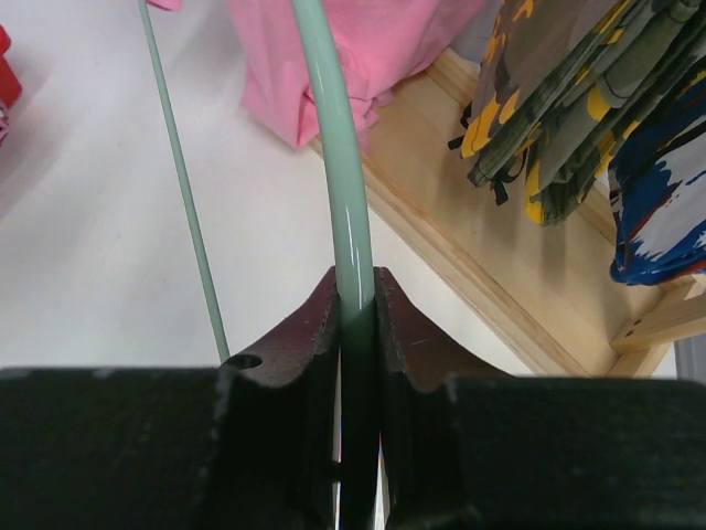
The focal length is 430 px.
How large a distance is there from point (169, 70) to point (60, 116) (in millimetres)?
149

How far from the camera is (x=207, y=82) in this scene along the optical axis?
594mm

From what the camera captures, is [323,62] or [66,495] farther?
[323,62]

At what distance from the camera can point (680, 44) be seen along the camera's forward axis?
245mm

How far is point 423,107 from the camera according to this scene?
63.9 centimetres

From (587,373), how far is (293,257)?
342 millimetres

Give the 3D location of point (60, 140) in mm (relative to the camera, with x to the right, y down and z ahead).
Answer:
(-351, -122, 508)

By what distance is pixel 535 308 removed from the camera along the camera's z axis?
20.33 inches

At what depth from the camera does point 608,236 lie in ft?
1.899

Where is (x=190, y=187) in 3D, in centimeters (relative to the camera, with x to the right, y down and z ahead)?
(-20.0, -7.1, 51.3)

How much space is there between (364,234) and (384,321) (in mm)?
27

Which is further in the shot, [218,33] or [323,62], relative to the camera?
[218,33]

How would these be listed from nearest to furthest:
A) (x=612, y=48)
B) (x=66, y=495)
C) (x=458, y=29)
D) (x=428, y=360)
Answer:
(x=66, y=495) → (x=428, y=360) → (x=612, y=48) → (x=458, y=29)

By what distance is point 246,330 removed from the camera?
44.4 cm

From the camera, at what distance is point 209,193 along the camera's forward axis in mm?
514

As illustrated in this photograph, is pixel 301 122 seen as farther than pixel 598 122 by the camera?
Yes

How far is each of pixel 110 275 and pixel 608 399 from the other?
49.5 cm

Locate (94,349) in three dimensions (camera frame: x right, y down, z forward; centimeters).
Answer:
(-25.4, 9.8, 40.9)

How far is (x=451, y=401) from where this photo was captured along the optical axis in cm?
3.8

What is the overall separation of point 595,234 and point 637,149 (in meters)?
0.271

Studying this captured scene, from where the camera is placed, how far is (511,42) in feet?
1.146

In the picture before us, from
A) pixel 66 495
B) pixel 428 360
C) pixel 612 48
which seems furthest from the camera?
pixel 612 48

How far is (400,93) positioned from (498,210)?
0.223 m
